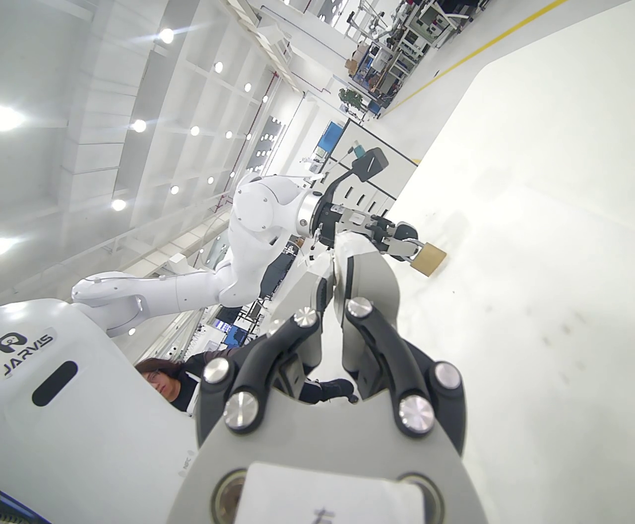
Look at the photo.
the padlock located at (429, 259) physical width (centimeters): 3
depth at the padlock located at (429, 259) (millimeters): 355
